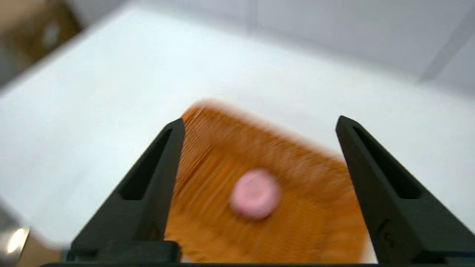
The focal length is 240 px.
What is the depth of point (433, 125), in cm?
41.0
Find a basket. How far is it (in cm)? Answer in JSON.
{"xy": [319, 208], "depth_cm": 34.1}
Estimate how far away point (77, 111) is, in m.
0.49
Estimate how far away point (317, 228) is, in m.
0.33
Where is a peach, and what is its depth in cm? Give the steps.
Pixel: (255, 193)
Edges: (245, 217), (267, 171)
Apparent span = √((267 - 245)² + (217 - 171)²) = 51 px
Actual span ≈ 6.8 cm
Distance from the camera = focal length × actual span / apparent span = 240 × 6.8 / 51 = 32.0 cm
